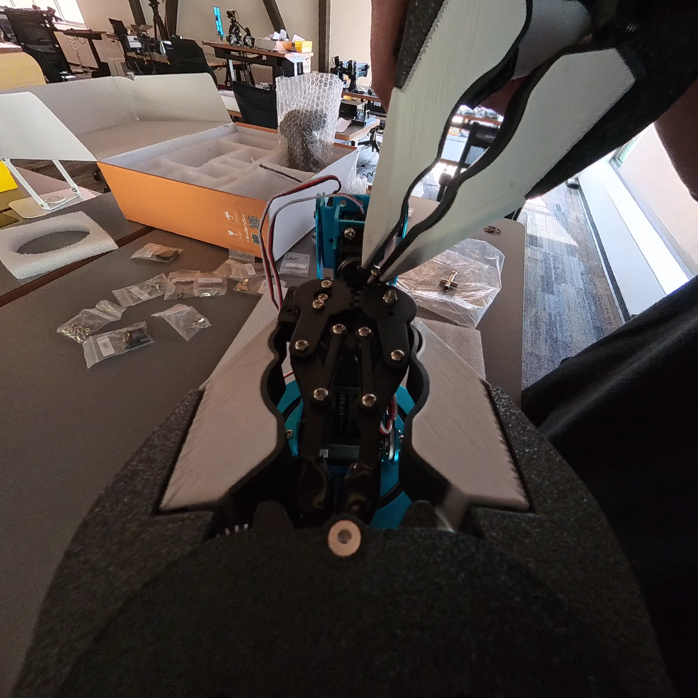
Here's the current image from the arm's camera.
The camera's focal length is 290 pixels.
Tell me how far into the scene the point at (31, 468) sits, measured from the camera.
approximately 9.0 in
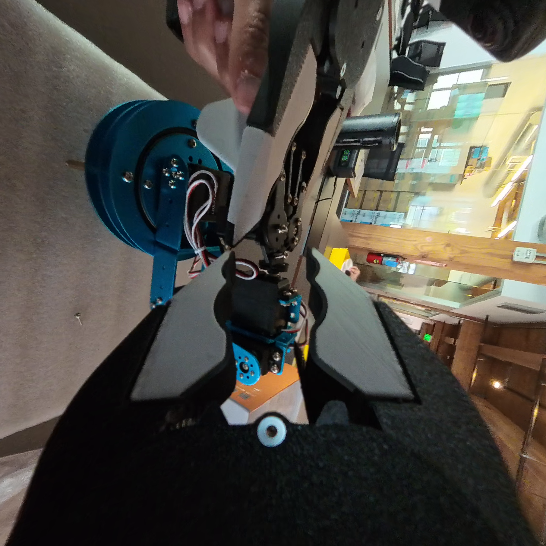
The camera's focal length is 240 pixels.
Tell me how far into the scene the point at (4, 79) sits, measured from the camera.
approximately 6.2 in
